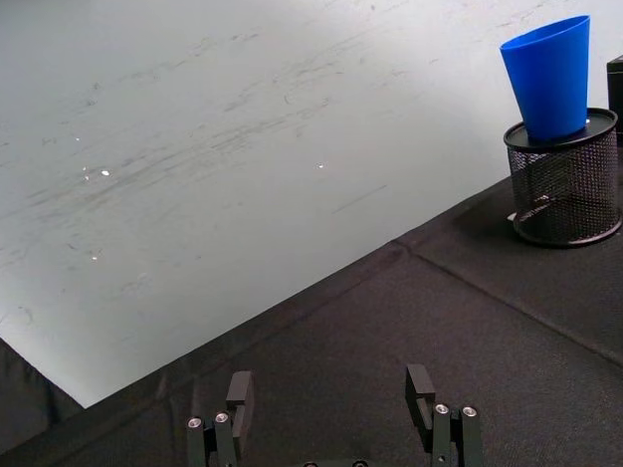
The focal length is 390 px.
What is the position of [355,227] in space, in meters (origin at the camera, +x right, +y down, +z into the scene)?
(0.086, -0.012, 0.760)

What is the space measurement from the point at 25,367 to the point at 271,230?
1.363 ft

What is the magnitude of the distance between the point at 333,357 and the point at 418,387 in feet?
0.61

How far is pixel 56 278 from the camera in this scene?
62.7cm

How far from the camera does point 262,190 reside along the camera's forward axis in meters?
0.68

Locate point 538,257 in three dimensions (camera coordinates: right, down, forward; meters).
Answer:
(0.203, 0.021, 0.347)

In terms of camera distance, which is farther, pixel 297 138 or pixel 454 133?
pixel 454 133

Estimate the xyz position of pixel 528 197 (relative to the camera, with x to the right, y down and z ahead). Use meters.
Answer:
(0.201, -0.033, 0.358)

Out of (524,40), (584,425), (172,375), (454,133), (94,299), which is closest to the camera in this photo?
(584,425)

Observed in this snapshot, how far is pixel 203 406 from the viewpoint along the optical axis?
1.139 ft

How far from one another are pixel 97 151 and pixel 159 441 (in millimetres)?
438

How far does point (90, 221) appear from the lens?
615mm

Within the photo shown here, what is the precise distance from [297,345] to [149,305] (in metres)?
0.42

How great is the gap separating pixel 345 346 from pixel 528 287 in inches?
6.32

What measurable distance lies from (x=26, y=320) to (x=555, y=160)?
29.97 inches

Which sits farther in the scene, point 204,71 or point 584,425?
point 204,71

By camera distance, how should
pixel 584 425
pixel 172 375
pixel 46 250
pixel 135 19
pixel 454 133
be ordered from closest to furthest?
pixel 584 425, pixel 172 375, pixel 135 19, pixel 46 250, pixel 454 133

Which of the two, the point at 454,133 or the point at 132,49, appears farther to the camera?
the point at 454,133

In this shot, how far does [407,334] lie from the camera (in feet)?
1.08

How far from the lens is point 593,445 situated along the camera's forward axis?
0.678 feet

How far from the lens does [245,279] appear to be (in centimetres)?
72.7

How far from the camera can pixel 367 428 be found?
0.27 metres

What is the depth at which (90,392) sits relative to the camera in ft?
2.33
